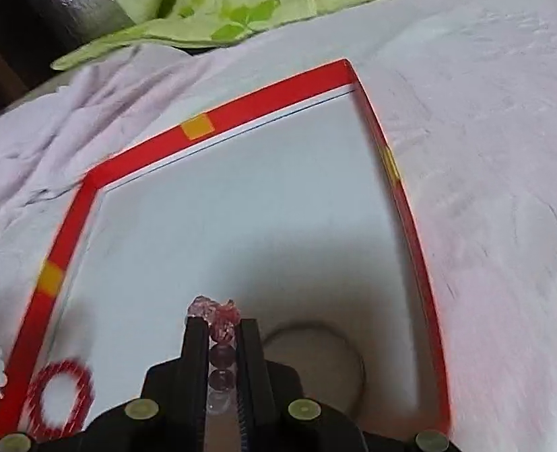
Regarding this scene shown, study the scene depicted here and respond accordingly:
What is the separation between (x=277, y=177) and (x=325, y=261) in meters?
0.08

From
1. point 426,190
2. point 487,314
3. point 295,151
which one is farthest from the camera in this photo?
point 295,151

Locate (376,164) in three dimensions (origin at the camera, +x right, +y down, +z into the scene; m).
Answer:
(0.062, -0.038, 0.253)

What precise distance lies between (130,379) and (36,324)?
0.11m

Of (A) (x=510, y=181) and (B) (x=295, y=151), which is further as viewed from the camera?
(B) (x=295, y=151)

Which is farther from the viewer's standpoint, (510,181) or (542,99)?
(542,99)

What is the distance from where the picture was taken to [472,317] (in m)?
0.17

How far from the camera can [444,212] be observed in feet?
0.71

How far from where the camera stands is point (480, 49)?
11.79 inches

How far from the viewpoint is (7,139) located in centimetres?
53.5

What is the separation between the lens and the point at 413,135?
263 mm

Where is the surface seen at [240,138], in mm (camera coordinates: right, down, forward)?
(-30, -71, 330)

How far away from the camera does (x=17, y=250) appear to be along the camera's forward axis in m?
0.41

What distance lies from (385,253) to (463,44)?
0.745 feet

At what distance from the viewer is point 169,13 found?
0.73 m

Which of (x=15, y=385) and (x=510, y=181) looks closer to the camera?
(x=510, y=181)

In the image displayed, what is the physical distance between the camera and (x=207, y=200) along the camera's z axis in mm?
297

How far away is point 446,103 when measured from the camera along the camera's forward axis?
0.27 meters

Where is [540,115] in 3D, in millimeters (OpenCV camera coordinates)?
(178, -71, 229)

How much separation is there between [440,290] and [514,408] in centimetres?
6.9

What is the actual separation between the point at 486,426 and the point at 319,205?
15.8cm

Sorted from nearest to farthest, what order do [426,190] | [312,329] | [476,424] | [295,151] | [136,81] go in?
[476,424], [312,329], [426,190], [295,151], [136,81]

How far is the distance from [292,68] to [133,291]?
274mm
